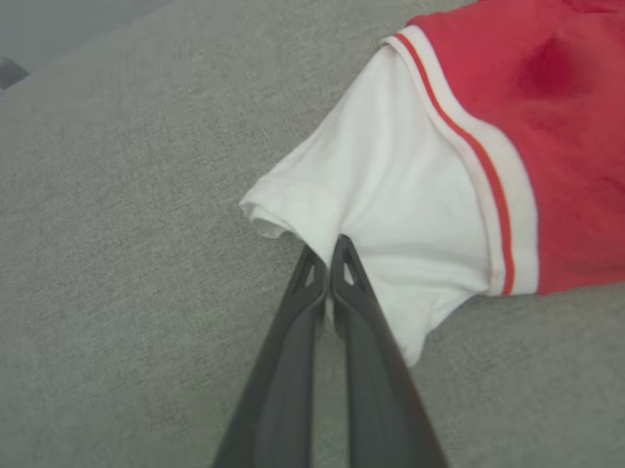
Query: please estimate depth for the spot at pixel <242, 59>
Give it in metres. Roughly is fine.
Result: 0.18m or so.
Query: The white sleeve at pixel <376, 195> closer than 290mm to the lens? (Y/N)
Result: Y.
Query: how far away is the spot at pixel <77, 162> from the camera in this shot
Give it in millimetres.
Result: 179mm, roughly.
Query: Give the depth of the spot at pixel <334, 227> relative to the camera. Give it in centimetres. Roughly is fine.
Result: Maybe 11cm.
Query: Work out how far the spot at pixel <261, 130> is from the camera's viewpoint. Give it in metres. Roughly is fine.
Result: Looks like 0.17m.
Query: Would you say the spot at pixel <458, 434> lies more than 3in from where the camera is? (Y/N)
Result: Y.
